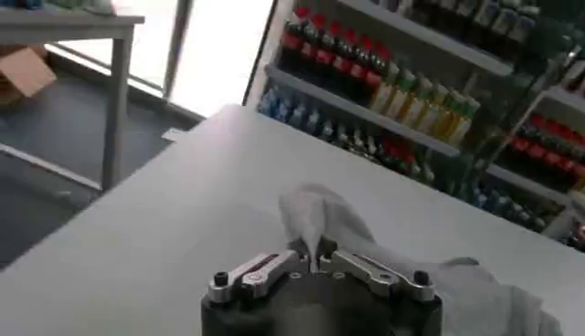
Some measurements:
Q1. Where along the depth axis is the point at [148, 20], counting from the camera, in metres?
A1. 1.850 m

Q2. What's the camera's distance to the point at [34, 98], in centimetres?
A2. 167.1 cm

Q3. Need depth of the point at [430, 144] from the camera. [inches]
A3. 49.7 in

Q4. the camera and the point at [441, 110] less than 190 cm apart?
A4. yes

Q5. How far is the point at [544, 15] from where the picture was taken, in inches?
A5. 43.3 in

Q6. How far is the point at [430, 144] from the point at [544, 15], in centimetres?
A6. 59.4 cm

